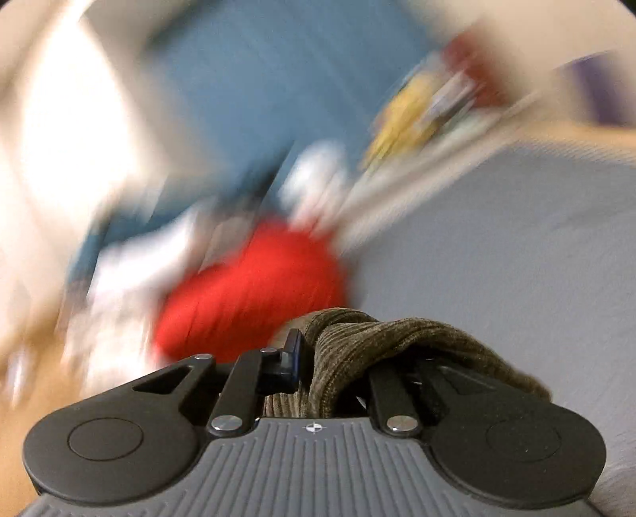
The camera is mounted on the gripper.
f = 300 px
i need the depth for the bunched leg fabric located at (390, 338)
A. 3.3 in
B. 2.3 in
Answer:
A
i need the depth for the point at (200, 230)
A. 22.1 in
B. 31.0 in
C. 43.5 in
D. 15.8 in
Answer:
B
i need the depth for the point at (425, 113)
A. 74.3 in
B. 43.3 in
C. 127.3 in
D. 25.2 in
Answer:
B
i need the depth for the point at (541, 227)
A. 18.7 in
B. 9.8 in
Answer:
A
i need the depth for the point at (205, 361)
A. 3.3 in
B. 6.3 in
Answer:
A
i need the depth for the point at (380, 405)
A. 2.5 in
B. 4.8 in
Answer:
A
